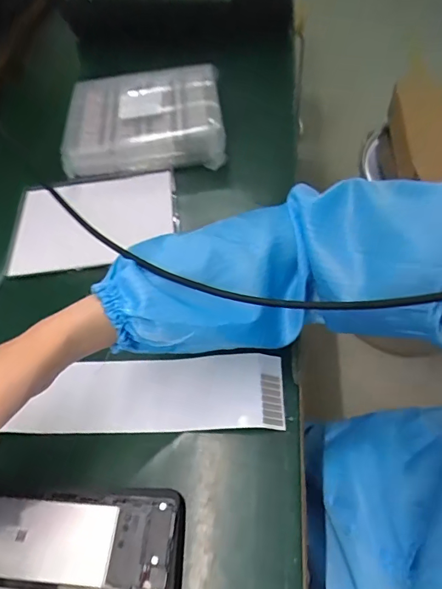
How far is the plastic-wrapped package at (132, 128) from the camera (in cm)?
61.7
